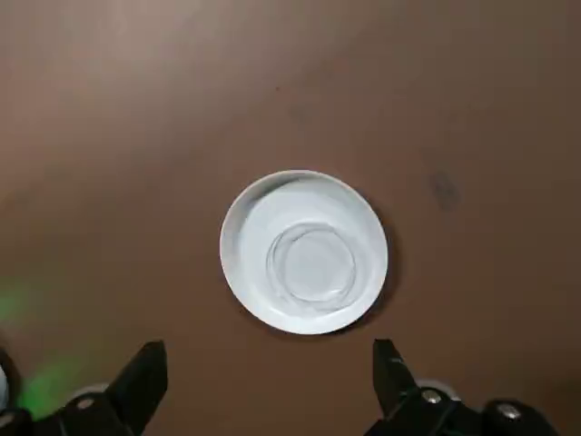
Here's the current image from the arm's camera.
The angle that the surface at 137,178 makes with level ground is 0 deg.
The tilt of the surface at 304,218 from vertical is 87 deg.
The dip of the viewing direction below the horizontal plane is 73 deg.
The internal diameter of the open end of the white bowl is 17.1 cm.
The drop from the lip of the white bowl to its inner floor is 1.2 cm.
